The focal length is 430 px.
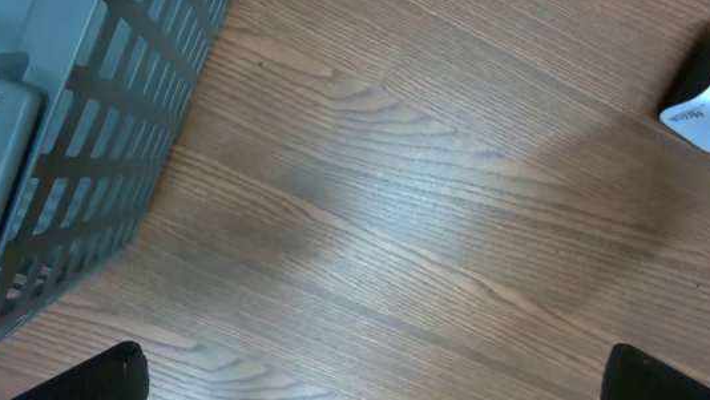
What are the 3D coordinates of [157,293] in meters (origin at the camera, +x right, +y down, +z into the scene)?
(-0.181, 0.086, 0.398)

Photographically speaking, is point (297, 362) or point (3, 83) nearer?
point (3, 83)

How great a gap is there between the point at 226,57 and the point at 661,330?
0.529 m

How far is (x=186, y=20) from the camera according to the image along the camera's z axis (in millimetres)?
265

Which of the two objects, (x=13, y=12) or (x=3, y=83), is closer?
(x=3, y=83)

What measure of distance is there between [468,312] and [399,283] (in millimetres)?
79

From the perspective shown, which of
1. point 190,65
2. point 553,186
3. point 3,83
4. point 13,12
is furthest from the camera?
point 553,186

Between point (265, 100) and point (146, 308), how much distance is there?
22.0 cm

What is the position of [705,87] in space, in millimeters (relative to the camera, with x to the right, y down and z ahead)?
(326, -105, 391)

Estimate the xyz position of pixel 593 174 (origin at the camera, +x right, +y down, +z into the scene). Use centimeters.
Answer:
(24.7, -2.6, 43.8)

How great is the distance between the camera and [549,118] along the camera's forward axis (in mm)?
431

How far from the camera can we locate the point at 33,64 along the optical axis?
0.432 ft

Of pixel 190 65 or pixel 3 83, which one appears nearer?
pixel 3 83

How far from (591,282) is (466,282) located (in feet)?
0.452

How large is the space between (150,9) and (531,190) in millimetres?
364

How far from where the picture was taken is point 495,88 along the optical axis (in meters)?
0.425

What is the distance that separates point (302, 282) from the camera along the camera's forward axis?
412 mm

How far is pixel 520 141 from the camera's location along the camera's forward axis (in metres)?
0.429

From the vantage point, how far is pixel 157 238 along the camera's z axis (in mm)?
397

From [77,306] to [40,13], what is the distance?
33.9cm

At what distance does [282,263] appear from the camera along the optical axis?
40.9cm

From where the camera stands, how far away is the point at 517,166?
0.430 metres

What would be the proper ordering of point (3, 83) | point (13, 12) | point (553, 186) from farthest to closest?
point (553, 186) > point (13, 12) > point (3, 83)
